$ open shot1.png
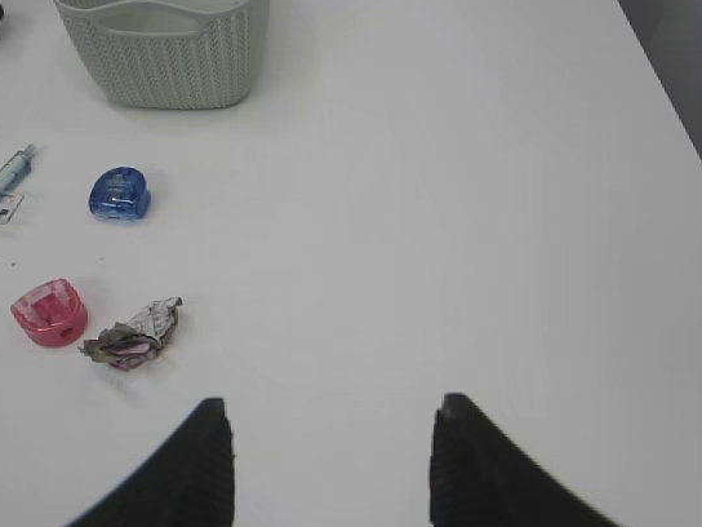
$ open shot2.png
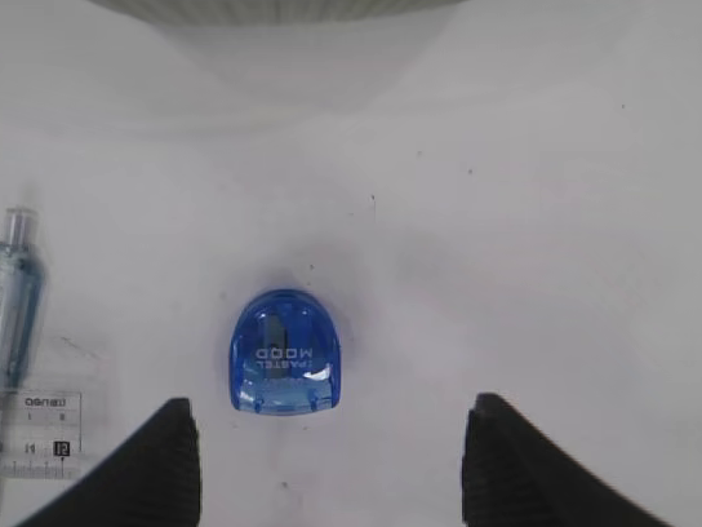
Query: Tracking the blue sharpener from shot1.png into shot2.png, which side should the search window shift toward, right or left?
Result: right
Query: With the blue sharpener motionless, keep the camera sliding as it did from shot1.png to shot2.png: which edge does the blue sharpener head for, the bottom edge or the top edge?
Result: the bottom edge
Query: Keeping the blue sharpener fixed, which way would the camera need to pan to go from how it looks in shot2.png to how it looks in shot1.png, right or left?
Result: right
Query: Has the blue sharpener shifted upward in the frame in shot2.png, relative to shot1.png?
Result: no
